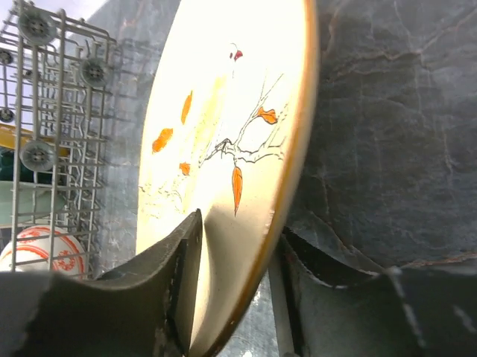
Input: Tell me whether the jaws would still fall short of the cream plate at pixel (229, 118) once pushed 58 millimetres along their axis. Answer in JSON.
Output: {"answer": false}
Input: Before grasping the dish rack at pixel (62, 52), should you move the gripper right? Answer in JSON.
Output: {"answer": false}
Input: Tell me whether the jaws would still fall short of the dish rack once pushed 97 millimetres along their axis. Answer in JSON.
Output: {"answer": true}
